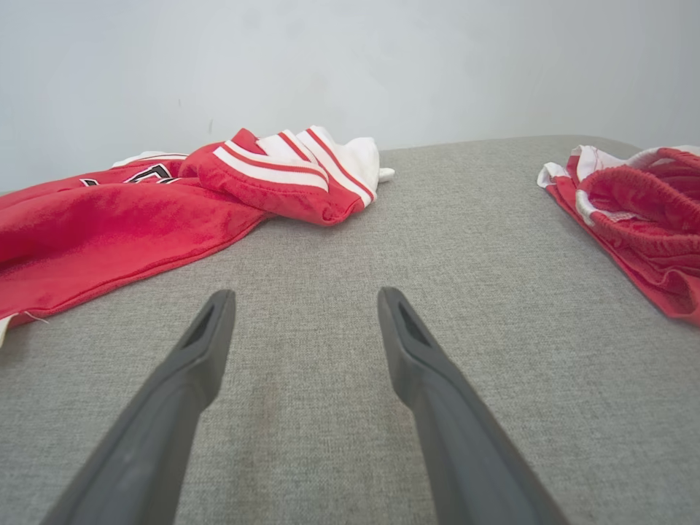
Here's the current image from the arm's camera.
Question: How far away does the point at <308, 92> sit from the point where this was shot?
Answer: 0.494m

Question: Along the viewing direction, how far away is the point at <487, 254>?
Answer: 0.210m

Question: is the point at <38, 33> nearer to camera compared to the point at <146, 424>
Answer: No

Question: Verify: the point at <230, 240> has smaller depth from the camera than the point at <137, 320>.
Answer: No

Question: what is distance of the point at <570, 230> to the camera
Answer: 0.230m

